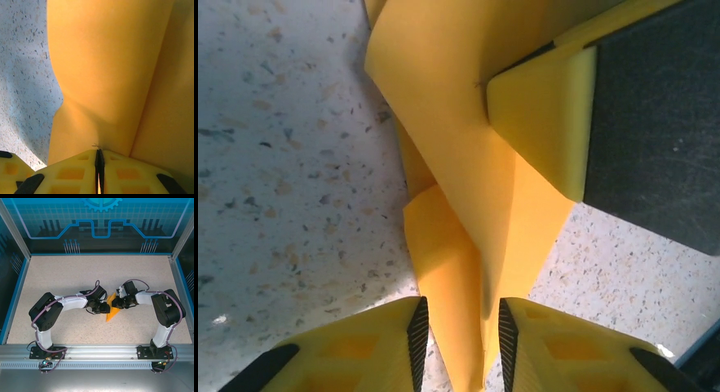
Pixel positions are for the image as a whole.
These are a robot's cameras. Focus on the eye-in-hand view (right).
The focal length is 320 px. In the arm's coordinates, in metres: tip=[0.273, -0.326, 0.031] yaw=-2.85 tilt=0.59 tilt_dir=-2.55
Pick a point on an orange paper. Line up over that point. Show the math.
Orange paper: at (459, 122)
Going straight down, the gripper lands at: (437, 284)
Error right in the picture ≈ 0.009 m
Error up in the picture ≈ 0.053 m
Picture right, in the arm's axes = (cos(yaw), sin(yaw)) = (cos(-2.85), sin(-2.85)) = (-0.958, -0.287)
Picture up, in the arm's axes = (-sin(yaw), cos(yaw)) = (0.287, -0.958)
Move = error right × picture right + error up × picture up = 0.009 × (-0.958, -0.287) + 0.053 × (0.287, -0.958) = (0.007, -0.053) m
New position = tip + move = (0.273, -0.326) + (0.007, -0.053) = (0.280, -0.379) m
Length of the move = √(0.007² + (-0.053)²) = 0.053 m
Already lined up (within 0.02 m)? 0.053 ≥ 0.02, so no
